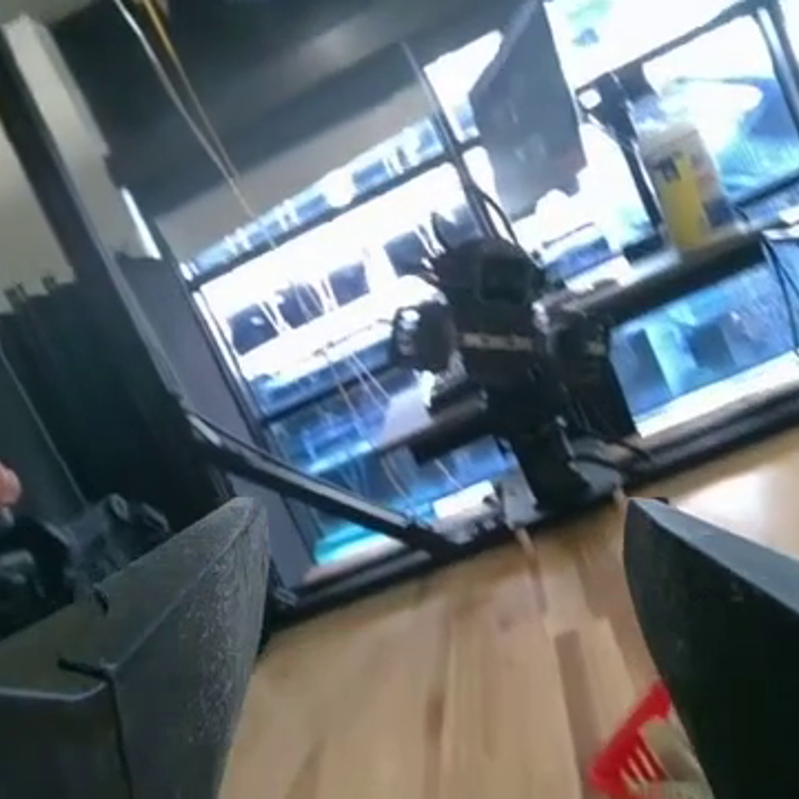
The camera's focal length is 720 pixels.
Is the small square red plastic bin at pixel <633, 753> on the gripper's right or left side?
1. right
2. left
Answer: 1
Approach-axis distance from fingertips to the small square red plastic bin at pixel <633, 753>, please.
1. 272 mm
2. 153 mm
3. 86 mm
4. 48 mm
Answer: 2
